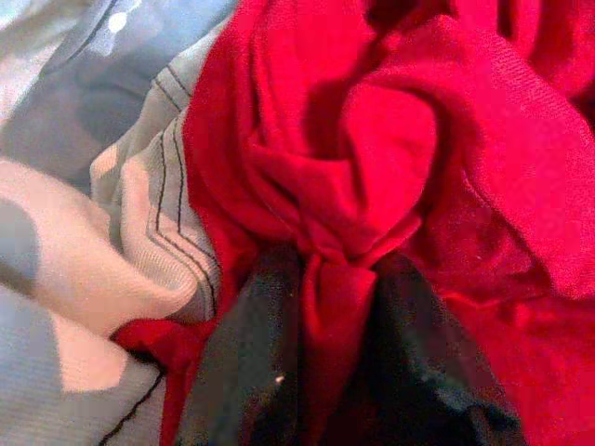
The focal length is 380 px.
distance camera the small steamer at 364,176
Small steamer not found
How far do you reckon the red garment at 325,269 is from point 495,228?
3.5 cm
